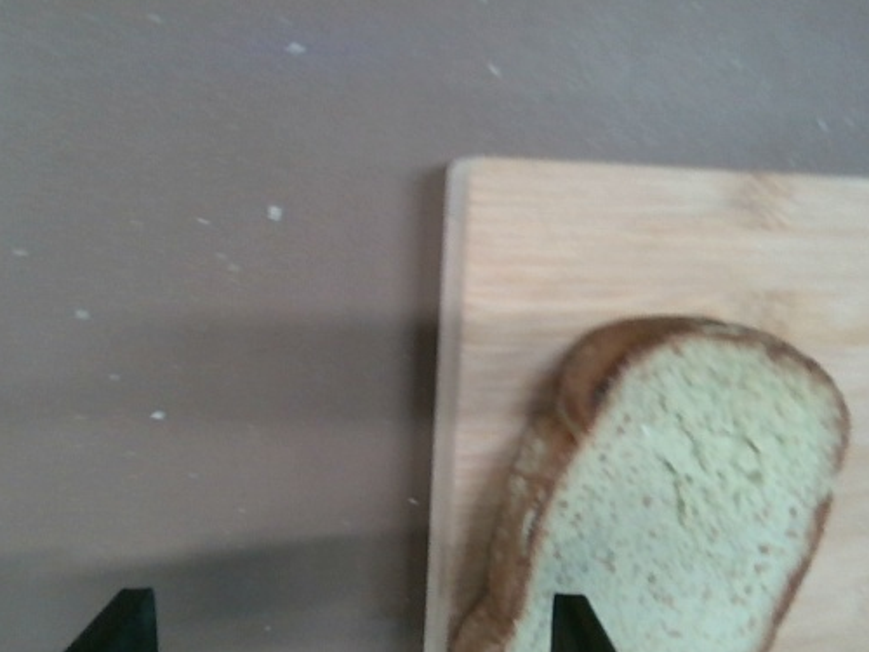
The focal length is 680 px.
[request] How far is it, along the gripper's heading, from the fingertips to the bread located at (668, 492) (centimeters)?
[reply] 3.6 centimeters
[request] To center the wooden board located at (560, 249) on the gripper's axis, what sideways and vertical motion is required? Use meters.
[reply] Right by 0.055 meters, up by 0.089 meters
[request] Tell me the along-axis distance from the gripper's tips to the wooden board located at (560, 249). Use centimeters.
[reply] 3.6 centimeters
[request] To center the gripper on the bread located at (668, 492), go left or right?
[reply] Right
